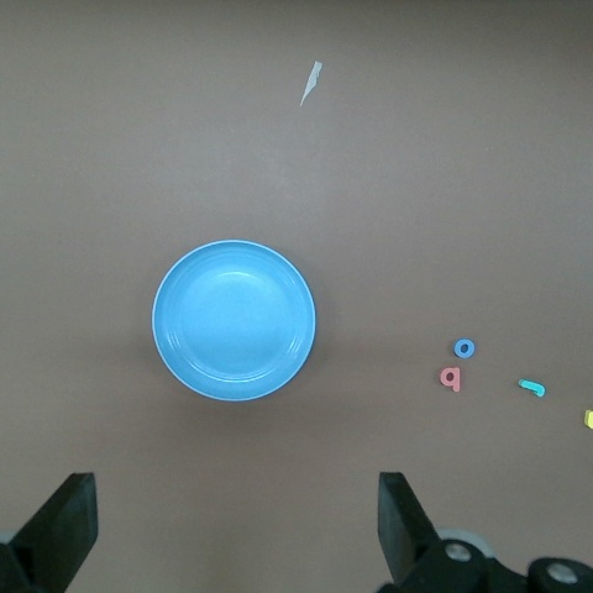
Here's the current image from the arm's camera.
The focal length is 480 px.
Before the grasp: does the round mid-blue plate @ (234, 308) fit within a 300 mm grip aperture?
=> Yes
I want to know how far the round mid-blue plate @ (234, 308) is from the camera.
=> Its depth is about 59.9 cm.
